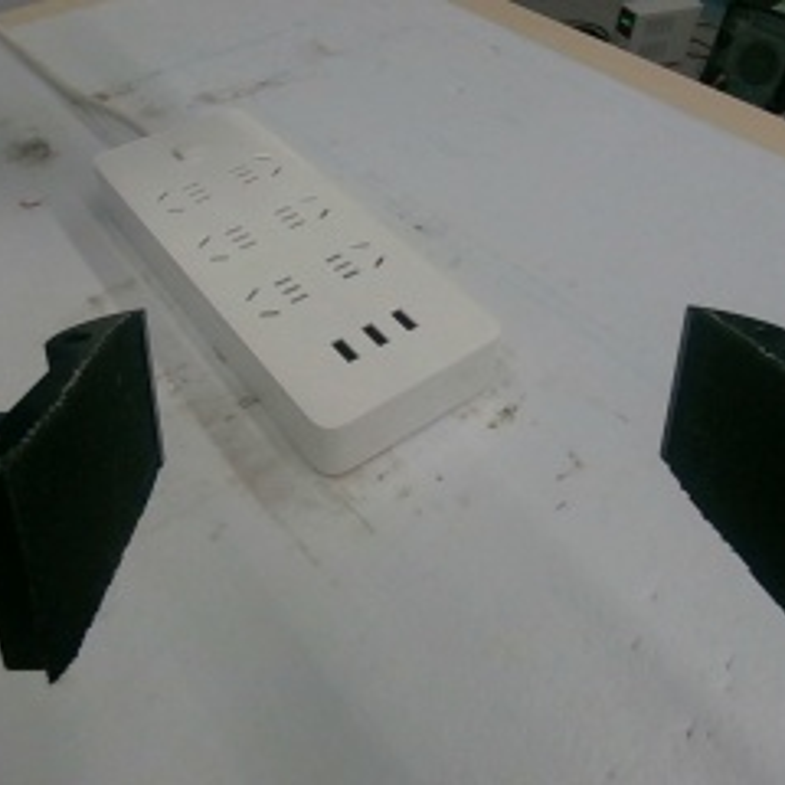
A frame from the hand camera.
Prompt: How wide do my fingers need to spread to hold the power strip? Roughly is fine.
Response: That'd be about 93 mm.

